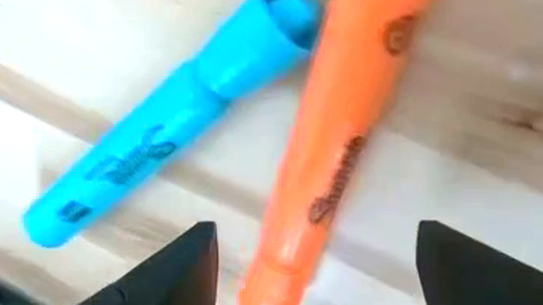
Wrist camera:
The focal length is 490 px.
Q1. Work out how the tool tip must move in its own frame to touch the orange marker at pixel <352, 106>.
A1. Right: 6 mm; up: 29 mm; forward: 2 mm.

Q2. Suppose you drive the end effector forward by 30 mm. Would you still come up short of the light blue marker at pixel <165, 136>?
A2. Nope.

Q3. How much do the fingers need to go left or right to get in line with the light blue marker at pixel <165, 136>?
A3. Left: 37 mm.

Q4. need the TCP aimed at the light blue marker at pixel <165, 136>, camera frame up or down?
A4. Up.

